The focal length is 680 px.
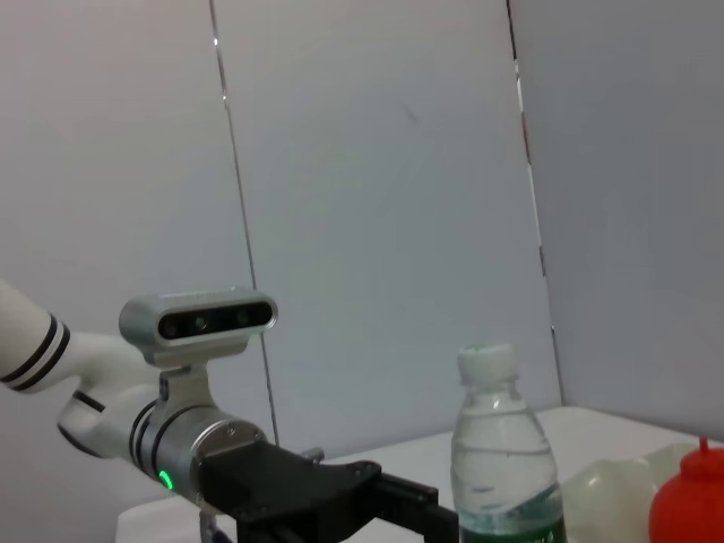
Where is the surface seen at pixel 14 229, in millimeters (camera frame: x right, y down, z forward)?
(-382, -47, 742)

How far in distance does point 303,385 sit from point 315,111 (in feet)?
1.115

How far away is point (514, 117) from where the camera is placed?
0.939 meters

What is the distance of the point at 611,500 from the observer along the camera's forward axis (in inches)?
20.05

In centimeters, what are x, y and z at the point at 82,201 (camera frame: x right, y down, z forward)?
(-31.8, -7.9, 76.3)

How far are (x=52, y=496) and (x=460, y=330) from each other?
523 millimetres

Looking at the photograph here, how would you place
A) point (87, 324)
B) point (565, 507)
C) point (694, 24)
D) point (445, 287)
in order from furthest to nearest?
point (445, 287), point (87, 324), point (694, 24), point (565, 507)

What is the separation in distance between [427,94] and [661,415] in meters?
0.486

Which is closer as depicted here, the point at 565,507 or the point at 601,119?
the point at 565,507

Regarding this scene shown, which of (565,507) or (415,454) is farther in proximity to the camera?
(415,454)

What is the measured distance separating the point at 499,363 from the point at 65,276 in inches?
22.17

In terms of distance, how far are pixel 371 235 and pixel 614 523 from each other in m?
0.473

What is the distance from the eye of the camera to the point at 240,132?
0.818 meters

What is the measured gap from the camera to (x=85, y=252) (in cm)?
76.5

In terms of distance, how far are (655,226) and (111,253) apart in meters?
0.604

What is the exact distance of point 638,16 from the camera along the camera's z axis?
73.2 cm

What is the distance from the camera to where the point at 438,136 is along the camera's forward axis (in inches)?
35.56

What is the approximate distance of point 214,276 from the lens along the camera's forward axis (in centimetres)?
81.2

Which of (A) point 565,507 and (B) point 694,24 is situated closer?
(A) point 565,507

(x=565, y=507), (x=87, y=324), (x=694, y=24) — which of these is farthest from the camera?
(x=87, y=324)

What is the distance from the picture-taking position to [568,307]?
92.2 centimetres

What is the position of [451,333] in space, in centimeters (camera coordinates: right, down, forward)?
(10.9, 8.0, 91.2)

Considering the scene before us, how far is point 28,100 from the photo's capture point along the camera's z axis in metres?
0.745
